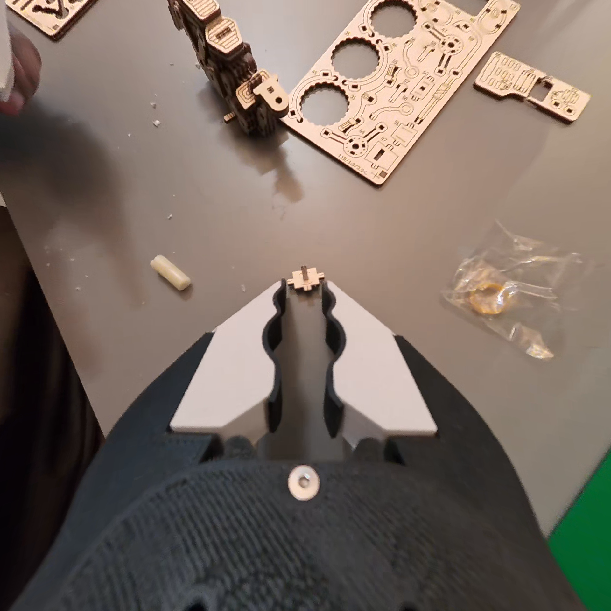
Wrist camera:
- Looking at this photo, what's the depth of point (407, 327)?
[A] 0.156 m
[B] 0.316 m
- A
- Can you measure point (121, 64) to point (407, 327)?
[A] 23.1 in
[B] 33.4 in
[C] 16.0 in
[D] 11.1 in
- D
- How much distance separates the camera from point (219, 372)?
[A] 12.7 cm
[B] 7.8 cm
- B
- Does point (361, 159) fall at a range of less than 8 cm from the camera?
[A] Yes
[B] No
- B
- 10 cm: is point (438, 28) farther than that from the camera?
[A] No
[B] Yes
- B
